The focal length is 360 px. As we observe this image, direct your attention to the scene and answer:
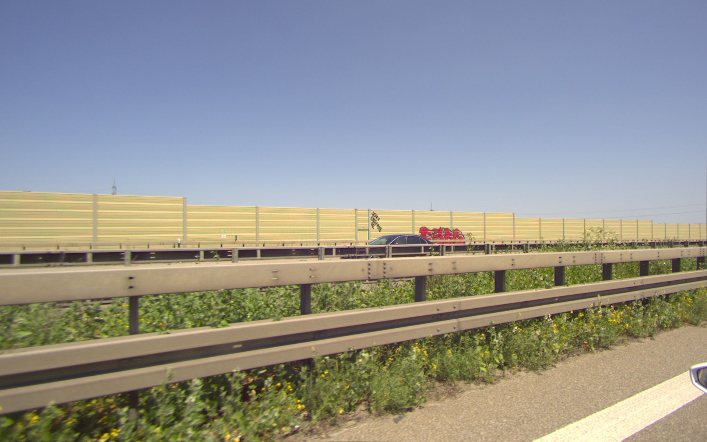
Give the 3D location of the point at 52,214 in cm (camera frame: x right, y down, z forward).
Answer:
(-1787, -55, 2130)

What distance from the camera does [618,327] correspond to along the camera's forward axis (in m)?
4.86

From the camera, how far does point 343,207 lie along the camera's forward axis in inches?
1227

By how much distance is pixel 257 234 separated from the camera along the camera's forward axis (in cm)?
2747

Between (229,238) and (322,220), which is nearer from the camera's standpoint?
(229,238)

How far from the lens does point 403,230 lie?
34436 millimetres

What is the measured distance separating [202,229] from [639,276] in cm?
2494

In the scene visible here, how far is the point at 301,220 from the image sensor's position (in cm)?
2921

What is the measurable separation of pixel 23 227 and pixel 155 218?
6.62 meters

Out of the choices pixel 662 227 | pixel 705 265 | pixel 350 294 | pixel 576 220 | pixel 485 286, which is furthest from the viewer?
pixel 662 227

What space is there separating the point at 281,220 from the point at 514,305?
83.2ft

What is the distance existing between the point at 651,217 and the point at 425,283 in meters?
73.8

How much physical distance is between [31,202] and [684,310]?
2839cm

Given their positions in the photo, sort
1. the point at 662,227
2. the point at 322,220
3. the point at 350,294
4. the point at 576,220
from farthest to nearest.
1. the point at 662,227
2. the point at 576,220
3. the point at 322,220
4. the point at 350,294

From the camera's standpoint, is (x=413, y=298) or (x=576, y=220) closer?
(x=413, y=298)

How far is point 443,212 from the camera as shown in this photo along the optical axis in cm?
3719

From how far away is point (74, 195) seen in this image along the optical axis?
21799mm

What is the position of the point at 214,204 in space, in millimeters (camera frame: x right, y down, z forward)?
(-10127, -1322, 25869)

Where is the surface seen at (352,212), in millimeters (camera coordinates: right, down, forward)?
(-325, -916, 31629)

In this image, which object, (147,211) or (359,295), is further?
(147,211)

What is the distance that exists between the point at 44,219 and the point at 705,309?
1117 inches

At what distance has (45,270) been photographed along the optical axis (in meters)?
2.26

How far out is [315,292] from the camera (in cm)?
415
